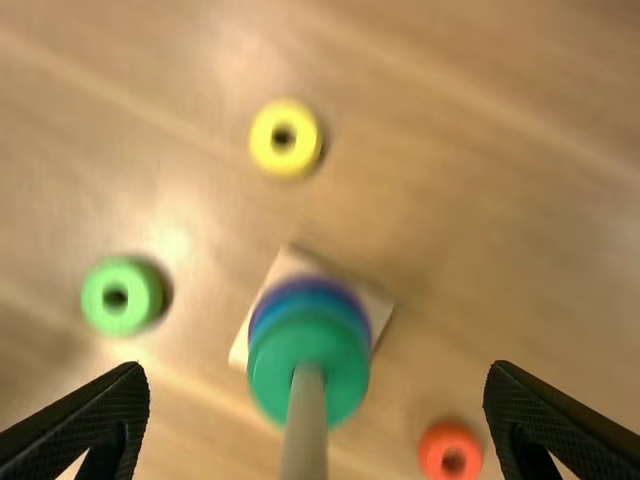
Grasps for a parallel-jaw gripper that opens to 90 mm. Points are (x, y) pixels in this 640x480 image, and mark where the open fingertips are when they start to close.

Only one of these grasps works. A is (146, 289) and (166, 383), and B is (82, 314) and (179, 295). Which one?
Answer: B

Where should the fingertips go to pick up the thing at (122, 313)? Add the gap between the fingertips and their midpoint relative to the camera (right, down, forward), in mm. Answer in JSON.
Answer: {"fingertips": [[111, 247], [147, 343]], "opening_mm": 72, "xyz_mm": [-130, 38, 272]}

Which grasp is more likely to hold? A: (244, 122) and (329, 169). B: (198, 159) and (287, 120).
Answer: A

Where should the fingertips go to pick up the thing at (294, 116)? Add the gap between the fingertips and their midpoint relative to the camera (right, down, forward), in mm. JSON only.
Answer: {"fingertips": [[242, 162], [334, 128]], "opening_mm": 67, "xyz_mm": [-18, -66, 267]}

